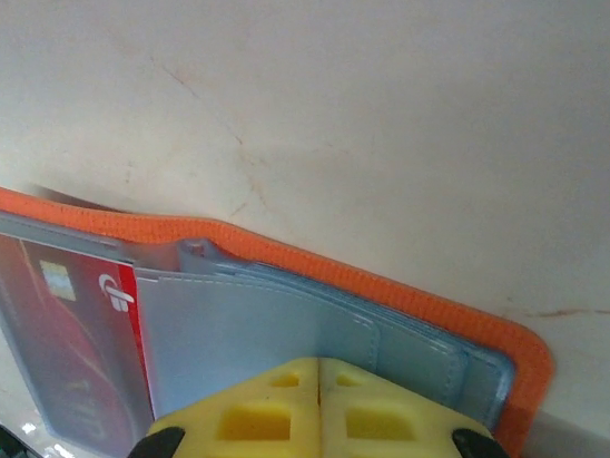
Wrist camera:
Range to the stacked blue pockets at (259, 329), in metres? It's roughly 0.095 m from the lens.
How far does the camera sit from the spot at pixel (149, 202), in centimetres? 10.8 cm or so.
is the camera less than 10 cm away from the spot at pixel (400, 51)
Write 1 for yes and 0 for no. 1
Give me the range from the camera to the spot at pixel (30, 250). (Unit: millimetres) I'd say 111 mm.
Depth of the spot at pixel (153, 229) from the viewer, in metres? It's roughly 0.099 m from the lens.
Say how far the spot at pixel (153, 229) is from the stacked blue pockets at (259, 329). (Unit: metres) 0.033 m
